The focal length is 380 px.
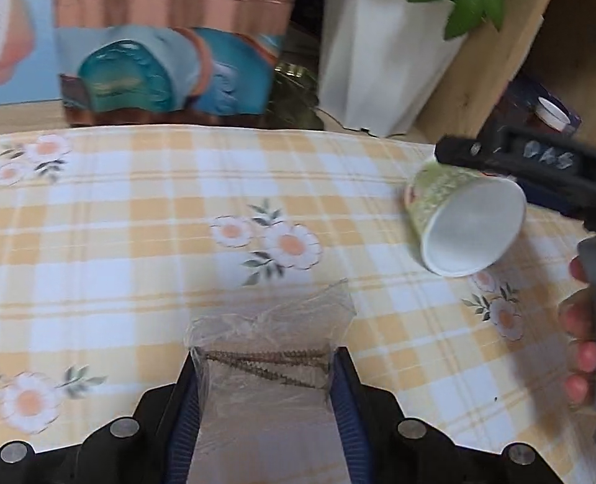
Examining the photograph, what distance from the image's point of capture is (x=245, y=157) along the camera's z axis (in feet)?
0.960

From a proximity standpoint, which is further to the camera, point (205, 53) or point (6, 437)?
point (205, 53)

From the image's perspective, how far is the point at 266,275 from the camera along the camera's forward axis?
222mm

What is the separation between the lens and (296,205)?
271 millimetres

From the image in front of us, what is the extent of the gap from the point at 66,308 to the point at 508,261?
341 mm

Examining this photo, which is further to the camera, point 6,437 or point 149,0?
point 149,0

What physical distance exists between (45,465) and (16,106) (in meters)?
0.399

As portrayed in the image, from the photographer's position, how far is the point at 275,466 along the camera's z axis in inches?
5.96

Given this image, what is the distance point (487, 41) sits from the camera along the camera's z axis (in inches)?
14.11

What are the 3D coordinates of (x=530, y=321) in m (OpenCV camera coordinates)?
(0.193, 0.062, 0.268)

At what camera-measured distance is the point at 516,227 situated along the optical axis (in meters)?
0.243

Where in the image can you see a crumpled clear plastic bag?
(269,342)

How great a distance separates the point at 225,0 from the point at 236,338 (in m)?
0.255

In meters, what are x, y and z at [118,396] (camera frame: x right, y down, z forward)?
(-0.081, 0.070, 0.150)

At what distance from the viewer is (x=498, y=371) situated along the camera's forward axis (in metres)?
0.224

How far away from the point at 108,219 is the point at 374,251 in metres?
0.178

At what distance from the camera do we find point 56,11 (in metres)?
0.215

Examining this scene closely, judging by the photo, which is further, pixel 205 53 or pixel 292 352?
pixel 205 53
